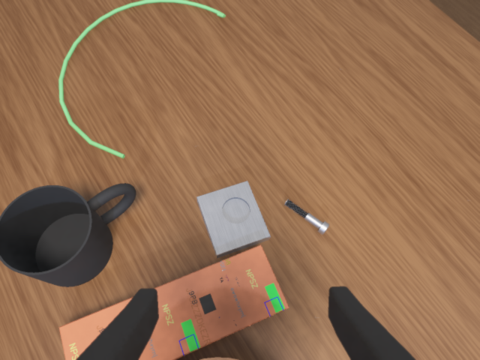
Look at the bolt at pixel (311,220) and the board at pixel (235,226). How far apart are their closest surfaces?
2.6 centimetres.
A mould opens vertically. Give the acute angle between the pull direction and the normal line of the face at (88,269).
89 deg.
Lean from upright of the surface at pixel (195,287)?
90 deg.
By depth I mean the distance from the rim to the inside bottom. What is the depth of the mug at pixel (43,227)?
6.1 centimetres.
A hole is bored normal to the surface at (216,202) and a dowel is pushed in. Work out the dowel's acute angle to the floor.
90 deg.
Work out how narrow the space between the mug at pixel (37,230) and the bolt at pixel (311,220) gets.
14.0 centimetres.
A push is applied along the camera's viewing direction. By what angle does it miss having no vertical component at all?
65 deg.
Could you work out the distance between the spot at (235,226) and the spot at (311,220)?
7.4 centimetres.
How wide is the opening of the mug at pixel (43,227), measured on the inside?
6.7 centimetres.
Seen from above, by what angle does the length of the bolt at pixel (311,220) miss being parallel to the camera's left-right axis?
37 deg.
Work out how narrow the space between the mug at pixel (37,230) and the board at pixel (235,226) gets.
5.6 centimetres.
